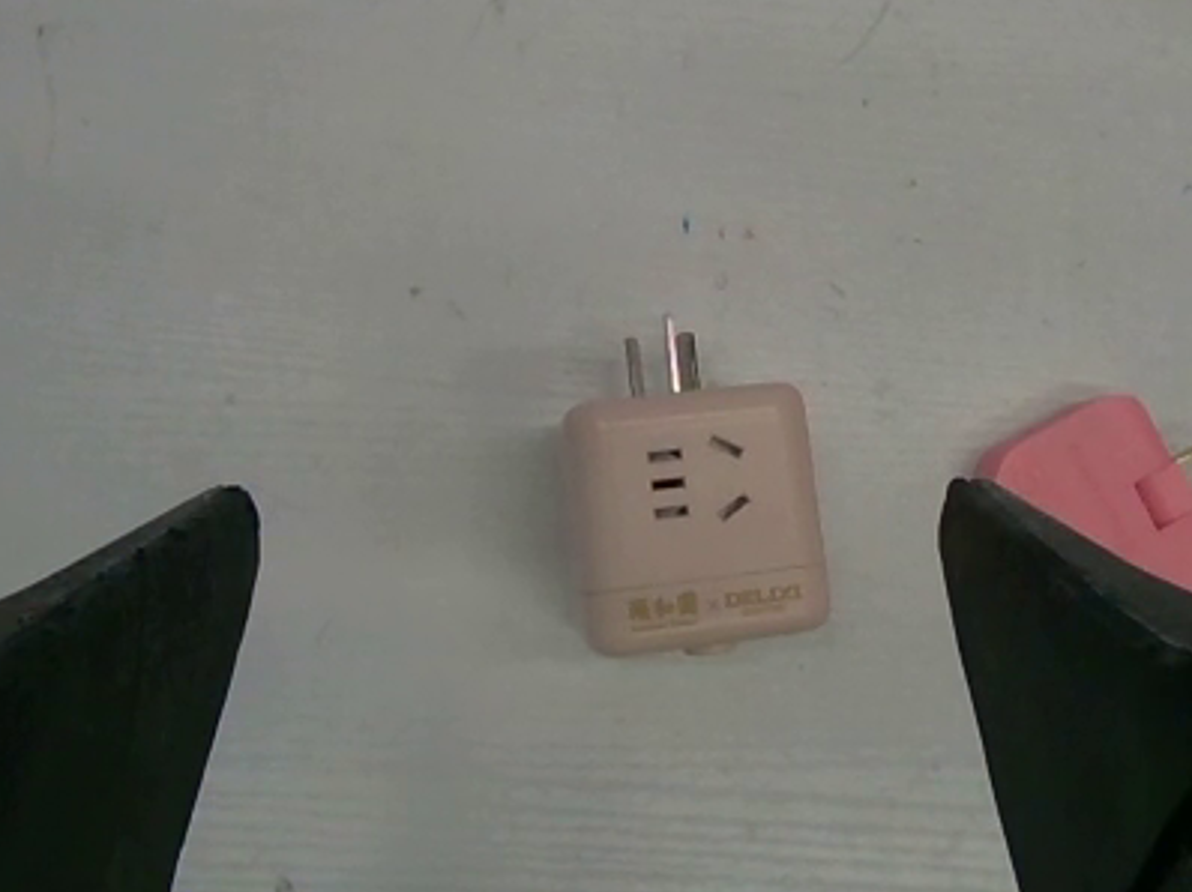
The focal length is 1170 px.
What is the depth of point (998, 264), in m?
0.345
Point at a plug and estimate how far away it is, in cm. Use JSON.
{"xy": [690, 483], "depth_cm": 26.2}
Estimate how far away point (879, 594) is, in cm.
32.2
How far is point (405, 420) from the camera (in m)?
0.311
